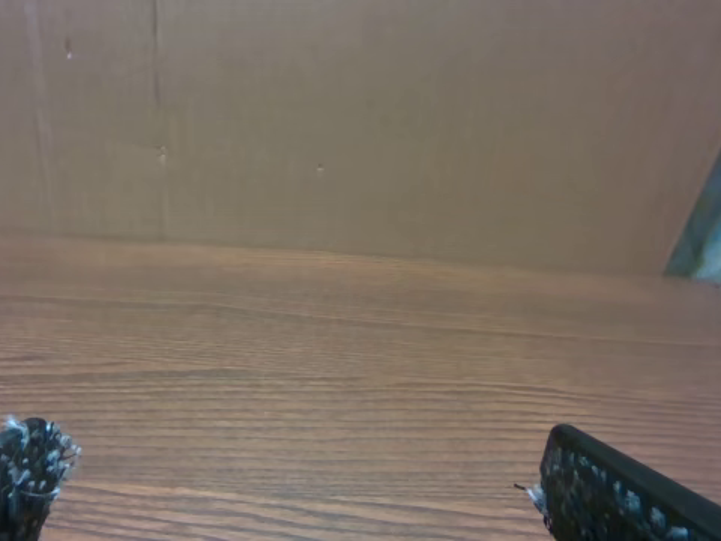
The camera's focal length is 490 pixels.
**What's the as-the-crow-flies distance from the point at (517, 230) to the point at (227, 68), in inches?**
Close to 16.0 in.

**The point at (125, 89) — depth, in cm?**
The depth is 53.0 cm.

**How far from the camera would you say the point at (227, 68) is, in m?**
Roughly 0.532 m.

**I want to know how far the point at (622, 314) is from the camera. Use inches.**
Its depth is about 22.6 in.

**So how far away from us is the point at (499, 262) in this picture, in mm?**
Its depth is about 665 mm.

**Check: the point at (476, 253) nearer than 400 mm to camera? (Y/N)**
N

